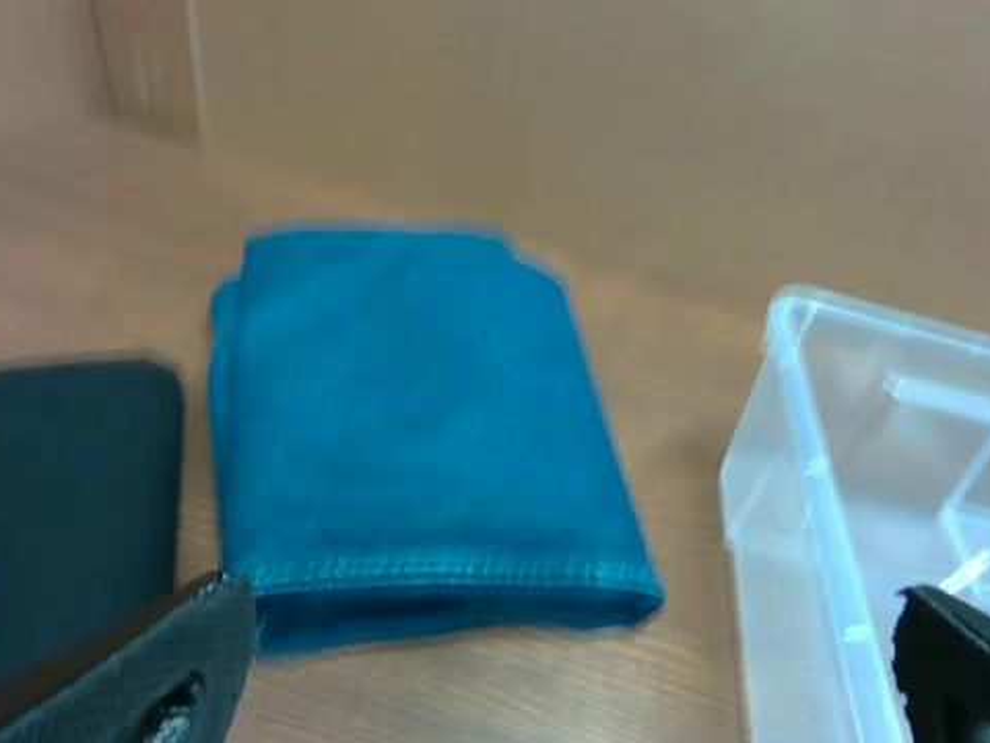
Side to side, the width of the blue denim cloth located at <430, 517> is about 21.3cm.
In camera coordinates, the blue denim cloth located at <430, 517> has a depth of 31.7cm.
